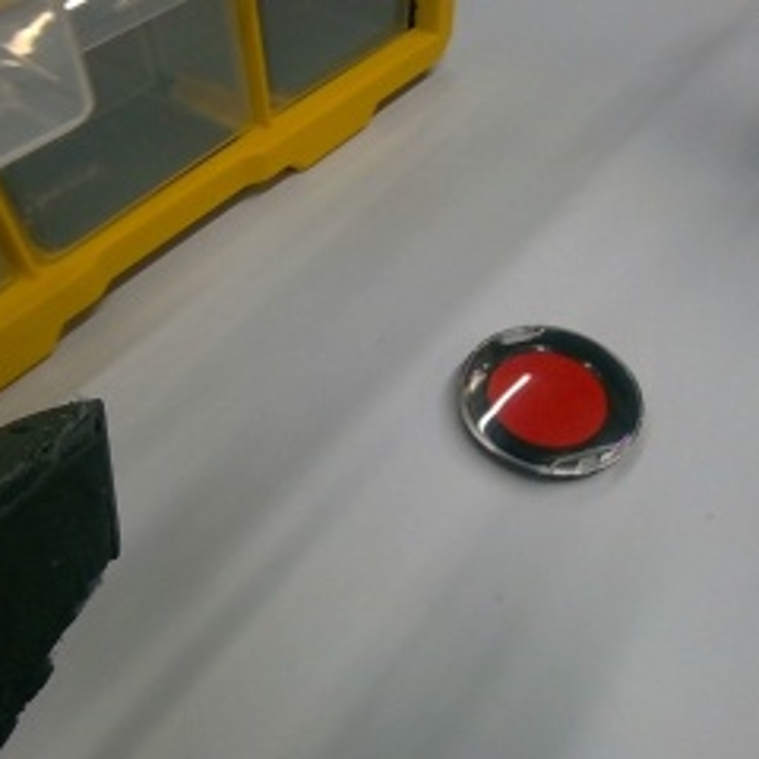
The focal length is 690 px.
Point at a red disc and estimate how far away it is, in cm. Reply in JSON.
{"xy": [545, 390], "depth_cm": 23.4}
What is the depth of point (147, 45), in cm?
24.3
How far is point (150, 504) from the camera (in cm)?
21.8
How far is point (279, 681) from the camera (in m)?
0.185
